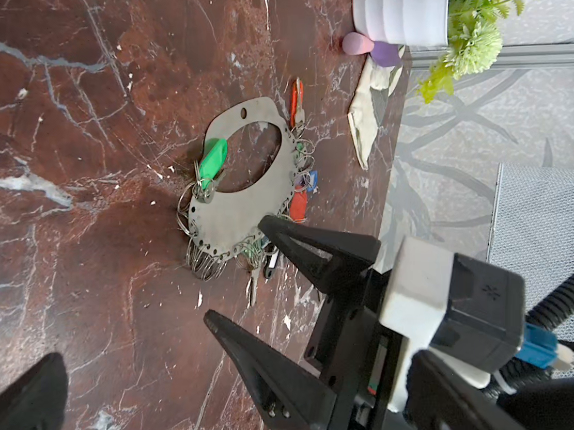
Query: The green-tagged key seen at <213, 161> right of the gripper?
Result: No
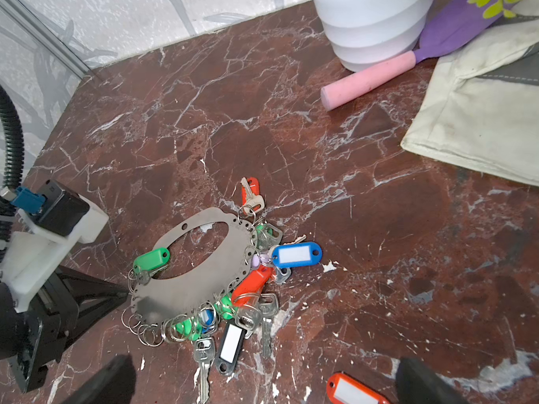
Query: The red-orange key seen at <348, 393> right of the gripper?
Result: Yes
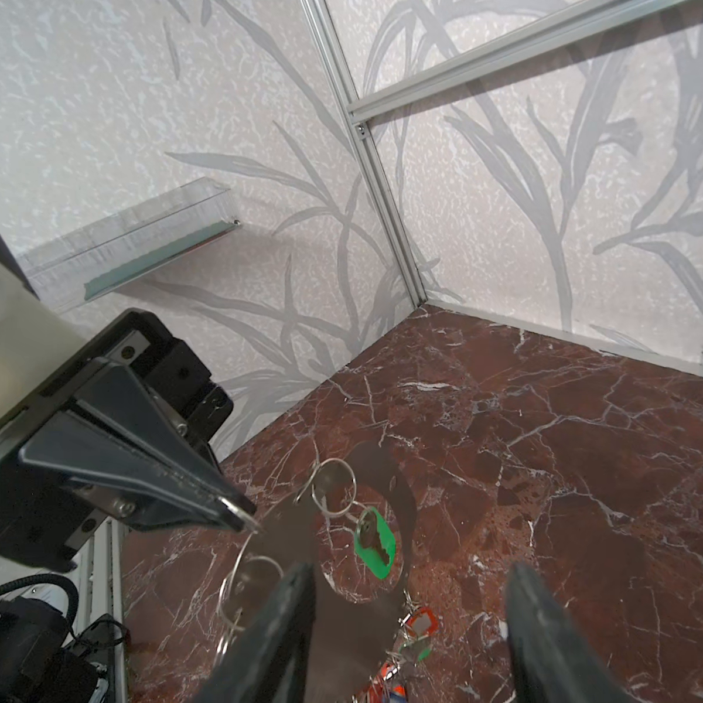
Query: The marble seen at <600, 467> right of the gripper?
Result: Yes
